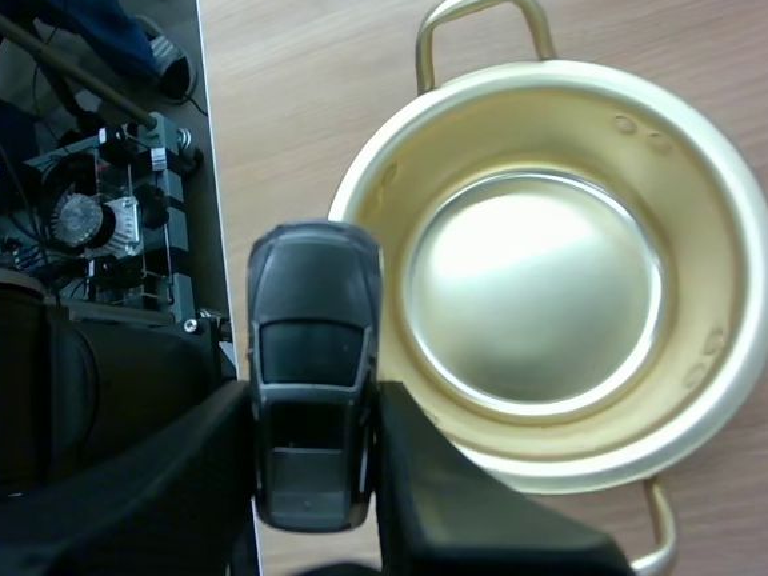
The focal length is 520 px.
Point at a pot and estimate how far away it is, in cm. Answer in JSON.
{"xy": [574, 230], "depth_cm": 23.3}
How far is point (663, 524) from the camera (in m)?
0.215
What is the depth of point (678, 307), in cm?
20.7
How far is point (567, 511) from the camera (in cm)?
22.7
